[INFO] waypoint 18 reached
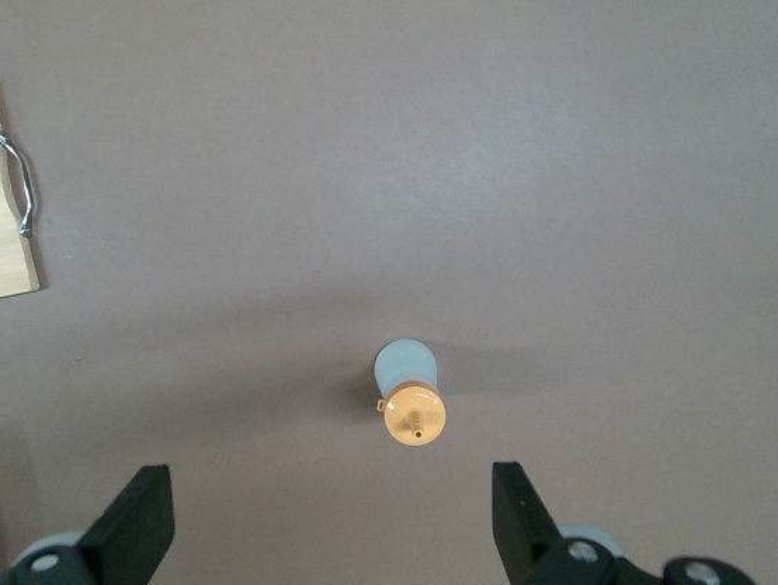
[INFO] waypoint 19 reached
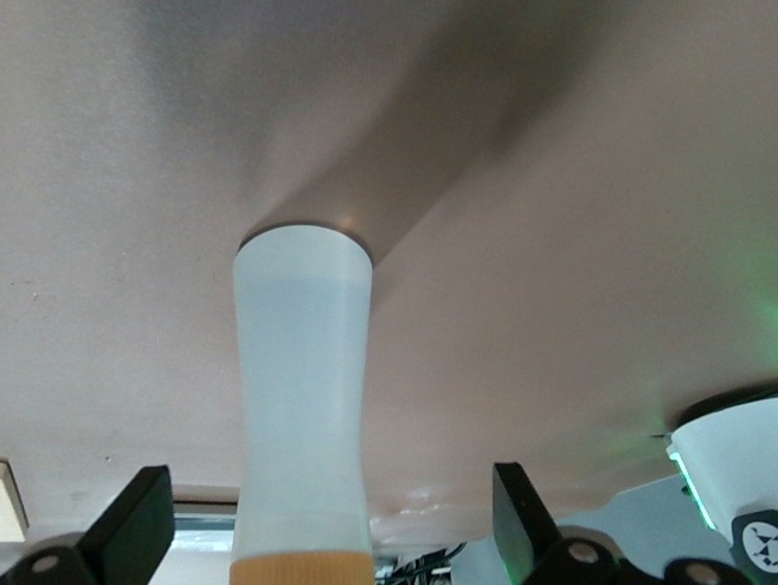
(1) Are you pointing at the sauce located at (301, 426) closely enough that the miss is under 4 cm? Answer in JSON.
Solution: {"value": true}
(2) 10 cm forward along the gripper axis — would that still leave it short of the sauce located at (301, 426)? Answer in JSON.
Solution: {"value": false}
